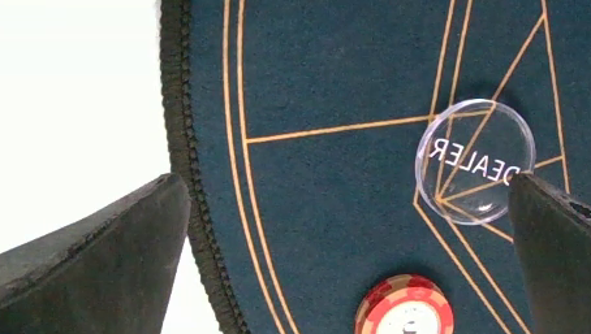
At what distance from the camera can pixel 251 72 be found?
0.192 m

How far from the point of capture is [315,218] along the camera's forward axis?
0.212 metres

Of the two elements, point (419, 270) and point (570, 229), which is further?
point (419, 270)

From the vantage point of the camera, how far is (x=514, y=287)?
0.239 meters

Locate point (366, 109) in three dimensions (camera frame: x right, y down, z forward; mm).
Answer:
(26, -21, 204)

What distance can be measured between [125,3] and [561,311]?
0.502ft

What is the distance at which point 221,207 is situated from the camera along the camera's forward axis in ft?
0.668

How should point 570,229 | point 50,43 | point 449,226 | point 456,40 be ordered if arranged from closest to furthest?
point 570,229, point 50,43, point 456,40, point 449,226

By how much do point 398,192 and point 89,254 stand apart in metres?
0.137

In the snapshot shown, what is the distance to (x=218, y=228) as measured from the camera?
205 mm

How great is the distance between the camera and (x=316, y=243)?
0.215m

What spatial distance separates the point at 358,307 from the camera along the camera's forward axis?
0.225m

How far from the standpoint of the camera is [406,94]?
0.205 metres

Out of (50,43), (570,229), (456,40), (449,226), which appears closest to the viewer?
(570,229)

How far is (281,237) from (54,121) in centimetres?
8.7

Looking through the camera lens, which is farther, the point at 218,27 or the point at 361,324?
the point at 361,324

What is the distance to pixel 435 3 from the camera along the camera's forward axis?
0.198 metres

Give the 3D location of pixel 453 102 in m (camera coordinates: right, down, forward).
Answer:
(0.061, -0.025, 0.210)

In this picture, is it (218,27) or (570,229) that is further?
(218,27)

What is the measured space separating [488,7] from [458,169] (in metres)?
0.064

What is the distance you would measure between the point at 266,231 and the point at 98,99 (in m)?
0.074

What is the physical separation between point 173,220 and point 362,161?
8.7 centimetres

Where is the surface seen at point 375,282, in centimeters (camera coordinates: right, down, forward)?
(3.2, 4.6, 22.4)
